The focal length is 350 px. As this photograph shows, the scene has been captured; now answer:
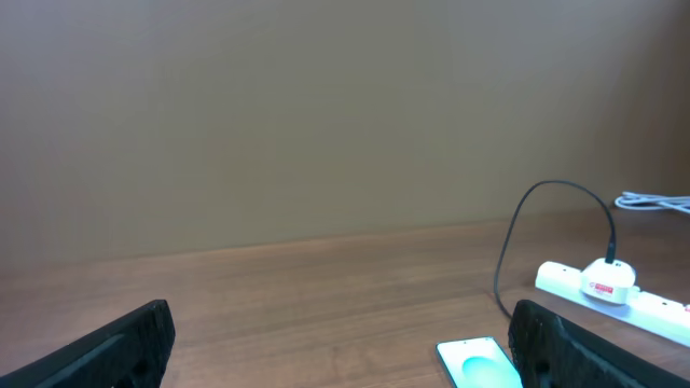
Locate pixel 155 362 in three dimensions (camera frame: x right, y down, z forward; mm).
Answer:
(-47, 42, 86)

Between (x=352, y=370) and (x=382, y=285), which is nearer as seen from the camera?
(x=352, y=370)

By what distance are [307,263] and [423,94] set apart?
36.2cm

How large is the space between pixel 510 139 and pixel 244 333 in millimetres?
601

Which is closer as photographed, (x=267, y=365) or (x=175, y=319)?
(x=267, y=365)

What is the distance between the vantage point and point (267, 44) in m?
0.55

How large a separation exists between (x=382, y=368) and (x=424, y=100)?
456 millimetres

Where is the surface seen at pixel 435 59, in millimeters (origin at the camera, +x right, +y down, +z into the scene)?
(158, -239, 614)

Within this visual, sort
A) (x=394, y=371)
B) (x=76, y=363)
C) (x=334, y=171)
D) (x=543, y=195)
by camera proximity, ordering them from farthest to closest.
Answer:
1. (x=543, y=195)
2. (x=334, y=171)
3. (x=394, y=371)
4. (x=76, y=363)

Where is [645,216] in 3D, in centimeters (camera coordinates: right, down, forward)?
(65.6, 4.6, 75.6)

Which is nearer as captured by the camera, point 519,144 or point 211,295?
point 211,295

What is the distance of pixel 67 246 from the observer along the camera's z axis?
0.58 metres

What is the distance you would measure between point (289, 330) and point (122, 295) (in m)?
0.27

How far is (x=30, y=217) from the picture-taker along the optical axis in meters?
0.55

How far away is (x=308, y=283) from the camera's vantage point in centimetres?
52.3

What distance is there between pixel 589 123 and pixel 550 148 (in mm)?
98

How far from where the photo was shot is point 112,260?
60.2 centimetres

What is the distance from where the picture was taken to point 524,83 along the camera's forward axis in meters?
0.67

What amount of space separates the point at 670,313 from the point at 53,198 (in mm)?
870

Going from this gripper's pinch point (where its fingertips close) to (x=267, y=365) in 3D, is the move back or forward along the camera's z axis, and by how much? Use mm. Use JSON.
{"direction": "forward", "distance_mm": 277}

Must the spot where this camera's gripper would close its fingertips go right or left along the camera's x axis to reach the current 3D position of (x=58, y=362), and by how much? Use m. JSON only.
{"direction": "left", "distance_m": 0.049}

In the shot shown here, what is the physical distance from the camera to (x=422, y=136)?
65.5 cm

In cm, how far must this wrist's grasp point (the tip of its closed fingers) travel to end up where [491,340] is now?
36.1

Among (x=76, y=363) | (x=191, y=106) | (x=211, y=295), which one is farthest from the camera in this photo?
(x=191, y=106)

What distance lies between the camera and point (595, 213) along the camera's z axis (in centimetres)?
76.8

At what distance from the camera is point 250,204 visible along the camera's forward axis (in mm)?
626

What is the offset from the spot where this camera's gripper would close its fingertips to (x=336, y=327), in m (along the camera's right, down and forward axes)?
(-0.010, 0.129, 0.334)
